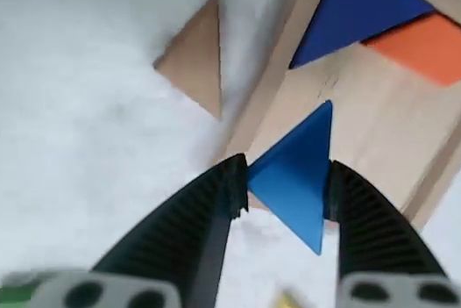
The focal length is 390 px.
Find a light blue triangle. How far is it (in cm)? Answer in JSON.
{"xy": [295, 173], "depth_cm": 12.2}
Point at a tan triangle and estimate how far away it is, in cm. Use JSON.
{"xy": [196, 58], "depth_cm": 15.4}
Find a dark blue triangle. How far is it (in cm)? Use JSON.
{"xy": [362, 5], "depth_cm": 16.7}
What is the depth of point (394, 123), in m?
0.20
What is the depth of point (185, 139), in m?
0.17
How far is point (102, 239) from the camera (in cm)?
17.3
